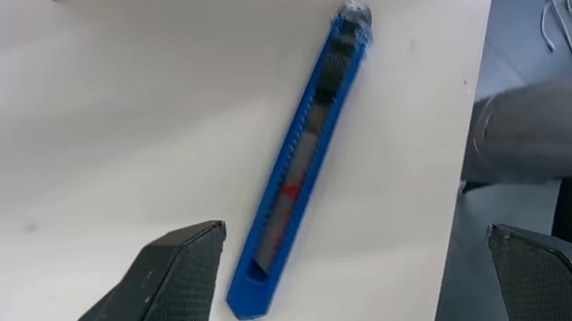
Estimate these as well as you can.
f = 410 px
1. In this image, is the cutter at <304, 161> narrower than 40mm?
yes
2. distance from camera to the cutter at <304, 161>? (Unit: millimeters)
approximately 147mm
